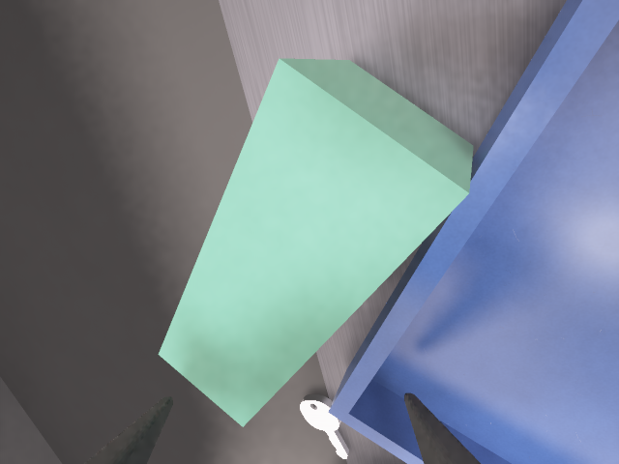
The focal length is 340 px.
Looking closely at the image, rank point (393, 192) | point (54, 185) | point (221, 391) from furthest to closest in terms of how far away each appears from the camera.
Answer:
1. point (54, 185)
2. point (221, 391)
3. point (393, 192)

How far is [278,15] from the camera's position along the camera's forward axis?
0.10 meters

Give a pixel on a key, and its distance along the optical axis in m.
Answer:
(324, 420), 0.164 m

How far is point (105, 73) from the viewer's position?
0.448 feet

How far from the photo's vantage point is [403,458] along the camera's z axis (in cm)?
12.2

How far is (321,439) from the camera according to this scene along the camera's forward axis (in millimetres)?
179

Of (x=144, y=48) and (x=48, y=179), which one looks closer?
(x=144, y=48)

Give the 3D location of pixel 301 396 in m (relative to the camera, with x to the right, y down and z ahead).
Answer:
(-0.004, 0.084, 0.171)

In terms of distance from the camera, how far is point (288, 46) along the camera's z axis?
0.332 ft

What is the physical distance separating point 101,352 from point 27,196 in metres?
0.12

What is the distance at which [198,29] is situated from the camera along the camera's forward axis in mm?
112

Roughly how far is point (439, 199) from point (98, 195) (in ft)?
0.57

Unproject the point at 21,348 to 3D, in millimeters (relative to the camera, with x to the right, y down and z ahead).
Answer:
(-280, 114, 327)

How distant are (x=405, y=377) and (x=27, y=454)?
54.2 cm

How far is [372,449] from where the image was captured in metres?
0.16

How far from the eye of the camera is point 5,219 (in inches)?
8.99

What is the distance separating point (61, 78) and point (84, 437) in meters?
0.38

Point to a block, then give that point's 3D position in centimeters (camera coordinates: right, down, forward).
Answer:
[309, 226], at (0.0, -0.1, 7.5)
